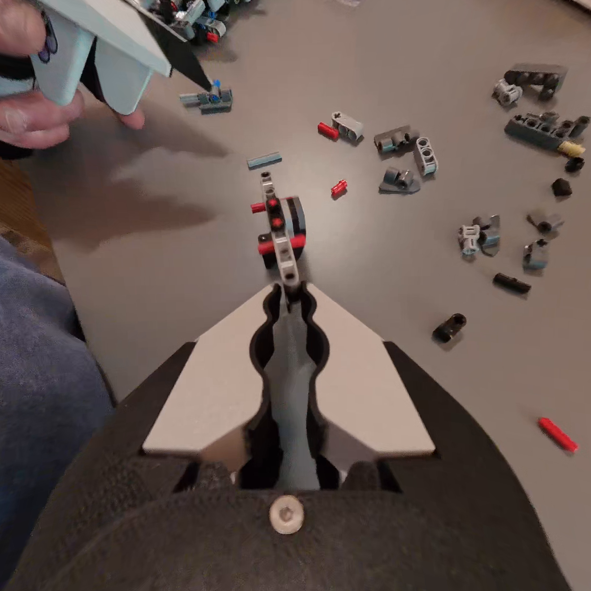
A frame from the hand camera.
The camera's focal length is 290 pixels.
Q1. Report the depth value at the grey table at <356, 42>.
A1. approx. 232mm

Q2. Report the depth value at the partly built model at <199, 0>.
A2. approx. 238mm

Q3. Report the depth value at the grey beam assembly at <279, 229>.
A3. approx. 136mm

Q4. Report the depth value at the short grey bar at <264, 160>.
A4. approx. 200mm

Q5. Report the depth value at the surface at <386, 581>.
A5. approx. 40mm

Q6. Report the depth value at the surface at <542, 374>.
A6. approx. 139mm

